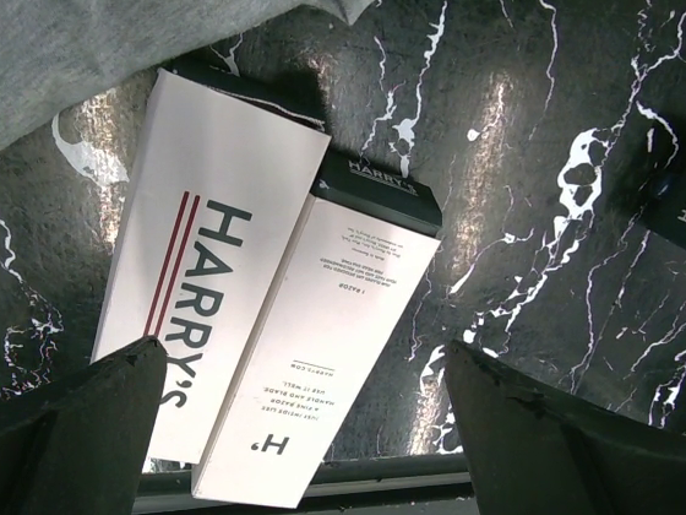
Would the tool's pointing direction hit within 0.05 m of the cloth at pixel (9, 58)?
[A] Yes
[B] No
B

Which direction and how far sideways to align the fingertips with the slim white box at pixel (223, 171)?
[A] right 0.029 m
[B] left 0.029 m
B

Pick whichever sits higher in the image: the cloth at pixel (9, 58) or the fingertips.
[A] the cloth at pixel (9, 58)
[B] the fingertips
A

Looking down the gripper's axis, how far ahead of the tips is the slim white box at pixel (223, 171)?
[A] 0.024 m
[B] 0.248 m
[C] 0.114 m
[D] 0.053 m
D

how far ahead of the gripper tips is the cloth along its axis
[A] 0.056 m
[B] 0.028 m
A

